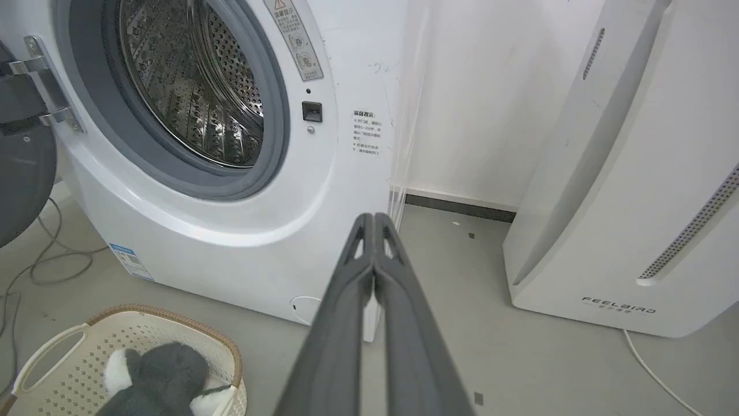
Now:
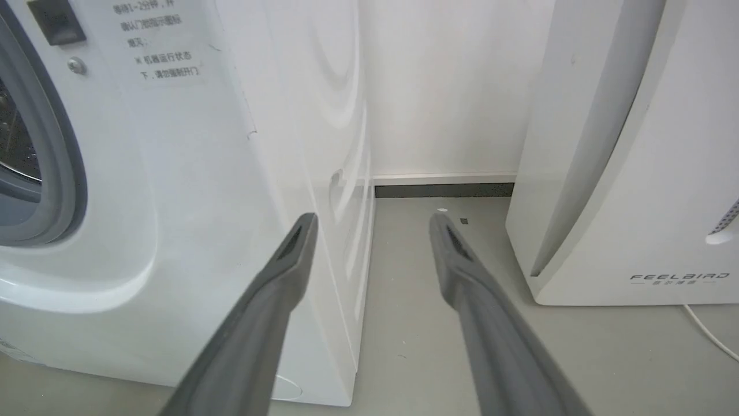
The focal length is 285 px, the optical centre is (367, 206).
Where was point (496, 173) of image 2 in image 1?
[504, 203]
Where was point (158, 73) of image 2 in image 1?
[360, 150]
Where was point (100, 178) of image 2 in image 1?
[288, 176]
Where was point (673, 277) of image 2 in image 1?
[613, 304]
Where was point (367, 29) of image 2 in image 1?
[427, 78]
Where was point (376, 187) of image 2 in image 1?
[407, 195]
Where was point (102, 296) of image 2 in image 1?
[244, 238]
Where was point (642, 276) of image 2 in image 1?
[591, 299]
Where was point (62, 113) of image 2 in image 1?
[286, 144]
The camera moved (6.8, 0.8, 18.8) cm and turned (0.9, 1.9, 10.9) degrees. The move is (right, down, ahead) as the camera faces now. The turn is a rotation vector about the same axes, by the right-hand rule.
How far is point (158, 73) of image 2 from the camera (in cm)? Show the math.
In image 1: (360, 150)
Lens distortion: small
With the camera's turn undone = (360, 150) rotated by (-0.9, -1.9, -10.9) degrees = (341, 158)
Parallax in x = 341 - 158 = 183 px
Pixels from centre = 341 - 367 = -26 px
Depth = (focal length × move right - pixels from centre × move ahead) / parallax = (285 × 6.8 - (-26) × 18.8) / 183 = (1938 - (-488.8)) / 183 = 2426.8 / 183 = 13.3 cm
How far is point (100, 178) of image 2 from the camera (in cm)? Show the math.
In image 1: (288, 176)
Lens distortion: too large to triangulate
Estimated depth ≈ 20.1 cm
